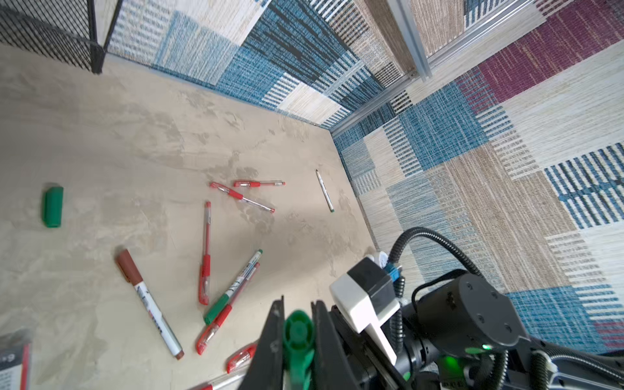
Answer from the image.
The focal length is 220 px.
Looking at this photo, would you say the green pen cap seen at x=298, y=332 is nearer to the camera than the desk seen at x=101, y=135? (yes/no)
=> Yes.
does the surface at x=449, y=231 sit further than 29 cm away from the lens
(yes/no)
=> Yes.
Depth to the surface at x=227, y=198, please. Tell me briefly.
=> Looking through the camera, the surface at x=227, y=198 is about 41.1 cm away.
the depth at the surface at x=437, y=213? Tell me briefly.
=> Measured from the camera, the surface at x=437, y=213 is 70.9 cm away.
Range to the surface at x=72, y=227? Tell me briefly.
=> The distance between the lens and the surface at x=72, y=227 is 24.4 cm.
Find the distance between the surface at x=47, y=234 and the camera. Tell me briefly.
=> The range from the camera to the surface at x=47, y=234 is 22.8 cm.
